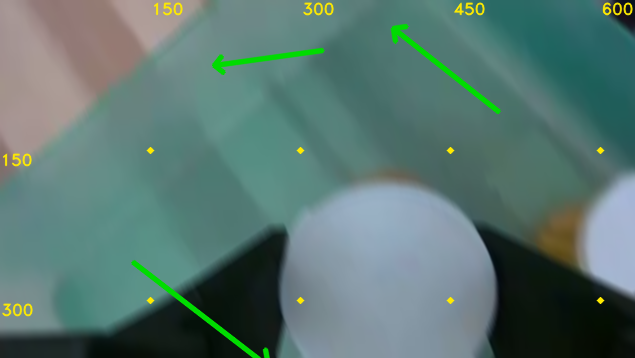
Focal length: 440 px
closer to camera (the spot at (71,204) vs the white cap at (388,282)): the white cap at (388,282)
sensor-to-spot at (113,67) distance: 9 in
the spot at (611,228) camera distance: 5 in
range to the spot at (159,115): 9 in
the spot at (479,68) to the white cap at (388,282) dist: 6 in
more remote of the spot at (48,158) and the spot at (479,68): the spot at (48,158)
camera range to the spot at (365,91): 8 in
